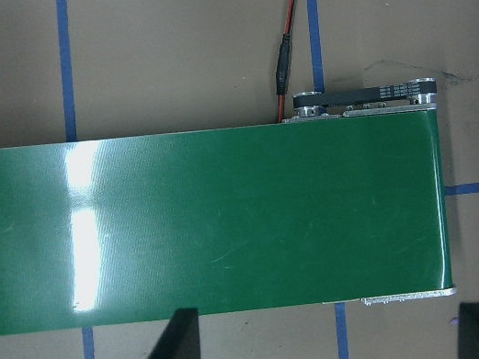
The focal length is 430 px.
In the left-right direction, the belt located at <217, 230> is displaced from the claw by 2.9 in left.
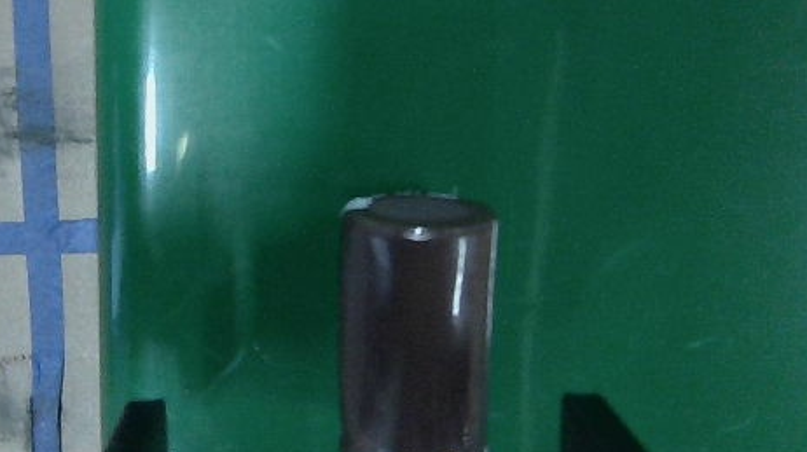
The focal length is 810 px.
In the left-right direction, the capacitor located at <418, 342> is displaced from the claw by 0.5 in right.
